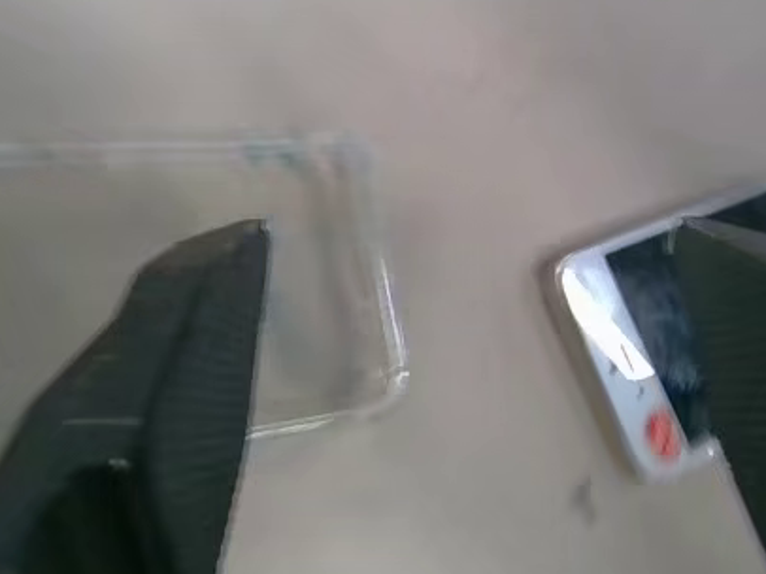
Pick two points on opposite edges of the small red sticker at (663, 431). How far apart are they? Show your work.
Physical size ≈ 1.1 cm
Edges: (663, 410), (663, 459)
Apparent size = 459 - 410 = 49 px
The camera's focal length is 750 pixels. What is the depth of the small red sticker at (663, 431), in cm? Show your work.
Depth = focal length * physical size / apparent size = 750 * 1.1 / 49 = 16.8 cm
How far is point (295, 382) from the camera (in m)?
0.149
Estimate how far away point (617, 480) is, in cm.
17.3
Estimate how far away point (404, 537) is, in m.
0.147
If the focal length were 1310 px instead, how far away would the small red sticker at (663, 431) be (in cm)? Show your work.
Depth = focal length * physical size / apparent size = 1310 * 1.1 / 49 = 29.4 cm
